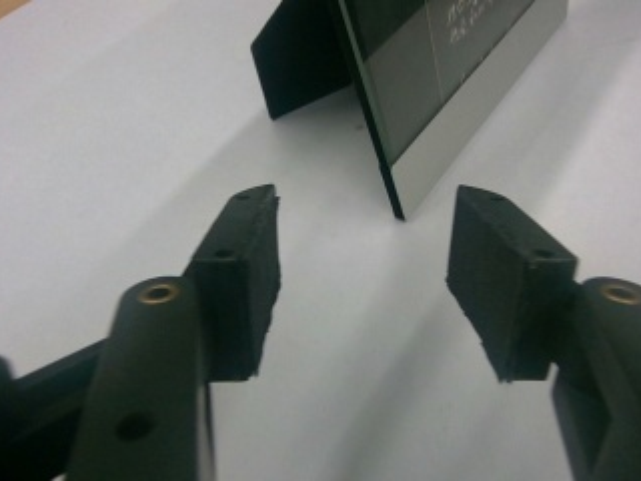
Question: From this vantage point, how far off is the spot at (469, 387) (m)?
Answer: Roughly 0.137 metres.

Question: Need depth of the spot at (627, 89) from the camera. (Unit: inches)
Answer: Estimated at 7.7 inches.

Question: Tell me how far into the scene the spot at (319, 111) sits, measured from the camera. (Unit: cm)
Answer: 22.1 centimetres from the camera.

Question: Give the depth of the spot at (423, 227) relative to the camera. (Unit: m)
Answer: Its depth is about 0.173 metres.

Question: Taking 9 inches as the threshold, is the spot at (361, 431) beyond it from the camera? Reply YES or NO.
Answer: NO.

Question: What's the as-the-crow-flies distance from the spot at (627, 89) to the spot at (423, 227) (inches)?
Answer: Roughly 4.8 inches in a straight line.

